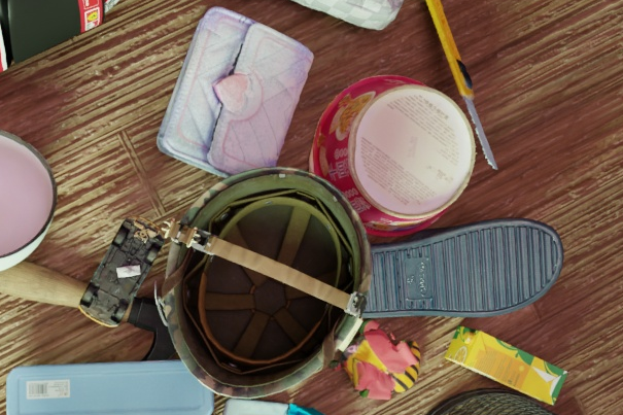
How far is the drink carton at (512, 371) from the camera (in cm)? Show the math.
Opposite edges: (451, 340), (561, 388)
True span ≈ 13.4 cm
Apparent span = √((561 - 451)² + (388 - 340)²) = 120 px
Focal length ≈ 940 px
Depth = focal length · true span / apparent span = 940 · 13.4 / 120 = 105.0 cm
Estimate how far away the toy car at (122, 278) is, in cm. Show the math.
Opposite edges: (150, 222), (97, 323)
True span ≈ 11.3 cm
Apparent span = √((150 - 97)² + (323 - 222)²) = 114 px
Depth = focal length · true span / apparent span = 940 · 11.3 / 114 = 93.2 cm
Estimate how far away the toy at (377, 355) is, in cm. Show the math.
Opposite edges: (347, 349), (413, 384)
True span ≈ 8.2 cm
Apparent span = √((413 - 347)² + (384 - 349)²) = 75 px
Depth = focal length · true span / apparent span = 940 · 8.2 / 75 = 102.8 cm
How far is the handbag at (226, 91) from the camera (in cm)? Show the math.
Opposite edges: (264, 25), (210, 173)
True span ≈ 16.3 cm
Apparent span = √((264 - 210)² + (173 - 25)²) = 158 px
Depth = focal length · true span / apparent span = 940 · 16.3 / 158 = 97.0 cm
